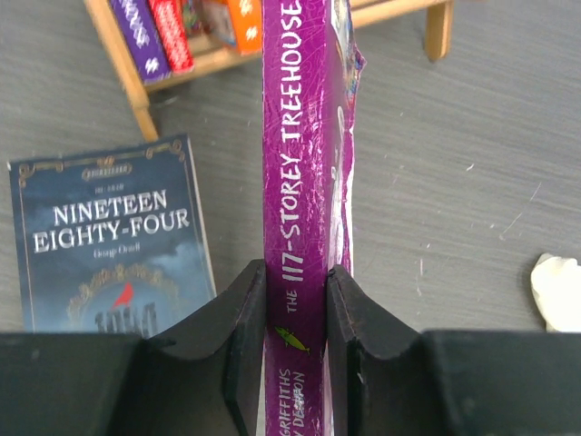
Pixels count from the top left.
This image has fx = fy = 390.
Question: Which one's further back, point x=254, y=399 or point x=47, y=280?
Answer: point x=47, y=280

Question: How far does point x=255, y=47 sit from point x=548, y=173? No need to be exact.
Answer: 0.40 m

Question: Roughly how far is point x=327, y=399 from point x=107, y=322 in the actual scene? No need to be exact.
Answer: 0.23 m

